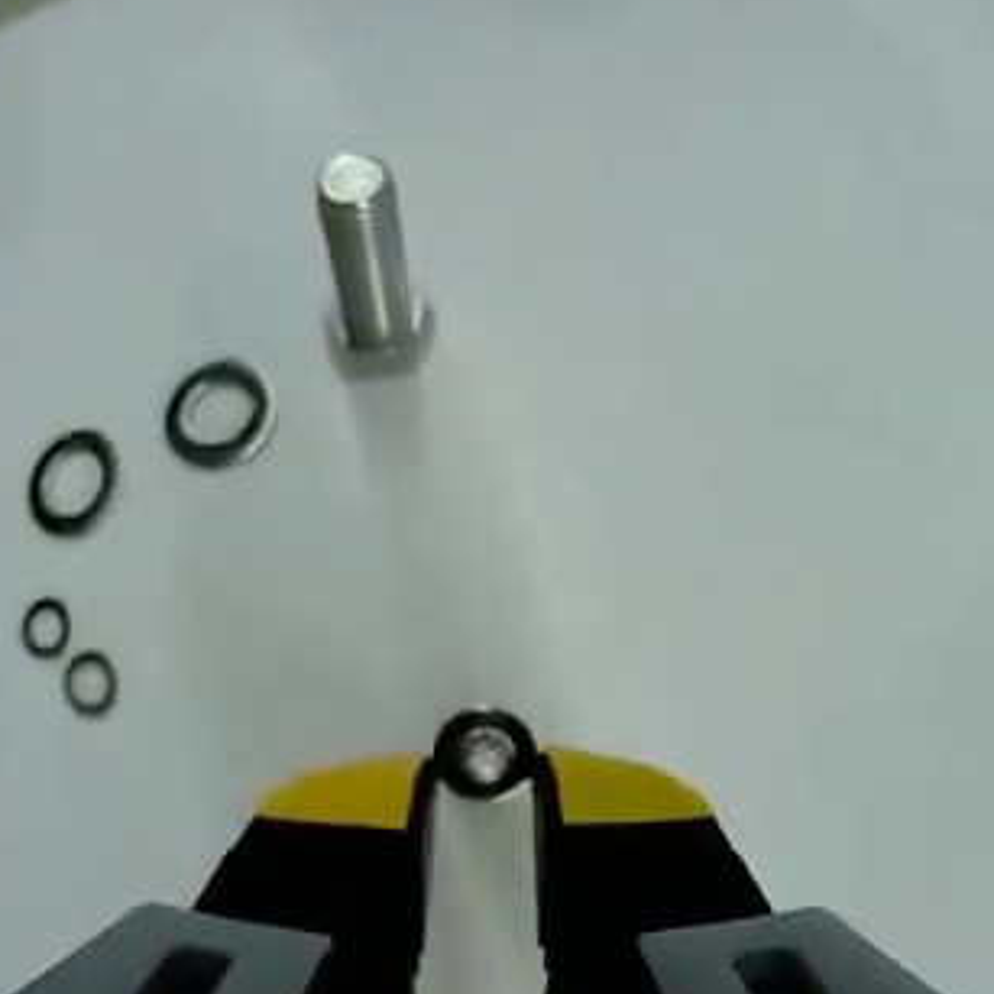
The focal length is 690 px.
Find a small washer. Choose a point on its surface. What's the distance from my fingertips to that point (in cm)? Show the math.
Where the fingertips would meet: at (478, 768), depth: about 12.5 cm
Small washer: at (228, 373), depth: about 20.9 cm
Forward = object depth - fingertip depth = 20.9 - 12.5 = 8.4 cm
Right of the fingertips: about -7.7 cm
Down from the fingertips: about -8.7 cm
Total distance = sqrt(forward^2 + right^2 + down^2) = sqrt(8.4^2 + (-7.7)^2 + (-8.7)^2) = 14.3 cm
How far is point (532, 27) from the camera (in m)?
0.30
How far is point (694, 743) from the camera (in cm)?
16.0
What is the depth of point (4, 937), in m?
0.13
